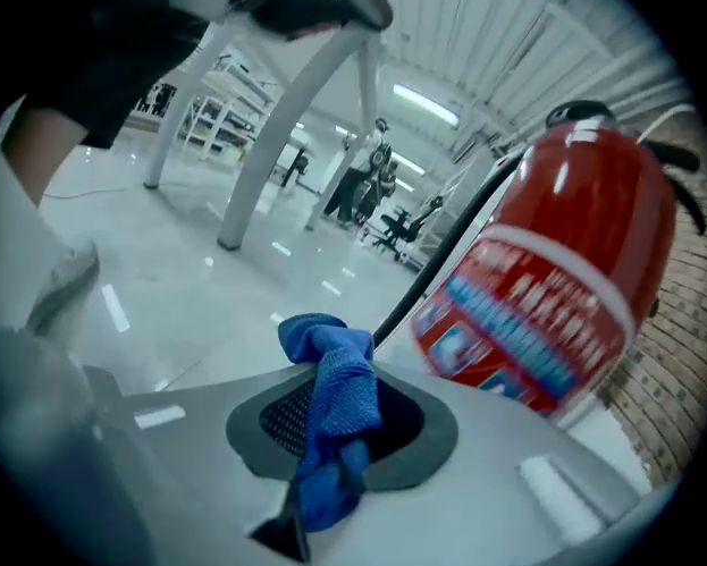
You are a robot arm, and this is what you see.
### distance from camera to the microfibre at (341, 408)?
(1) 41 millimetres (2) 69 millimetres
(2) 69 millimetres

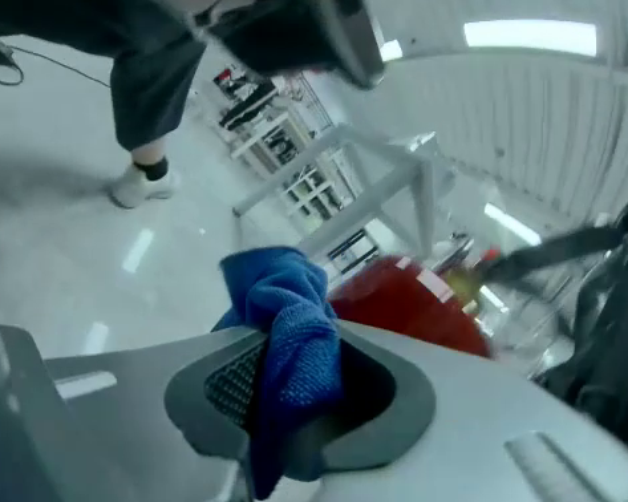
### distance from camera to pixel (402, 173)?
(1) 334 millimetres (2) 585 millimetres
(2) 585 millimetres

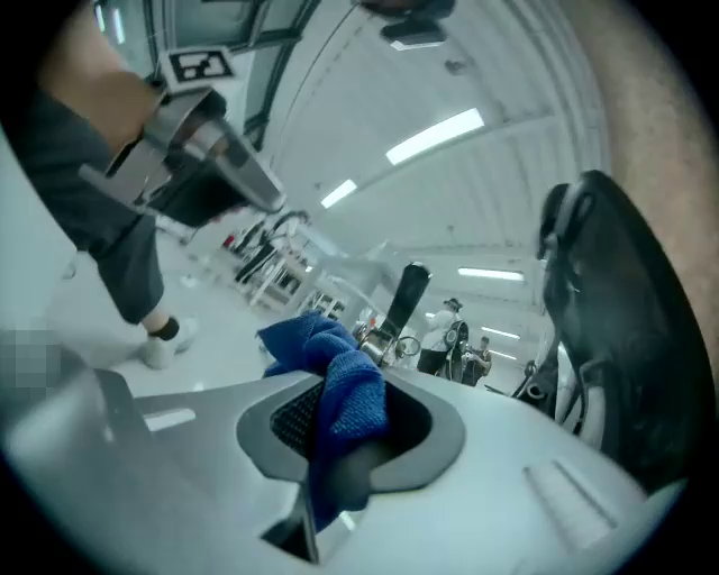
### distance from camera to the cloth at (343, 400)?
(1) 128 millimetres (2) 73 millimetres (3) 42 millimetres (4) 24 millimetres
(2) 73 millimetres

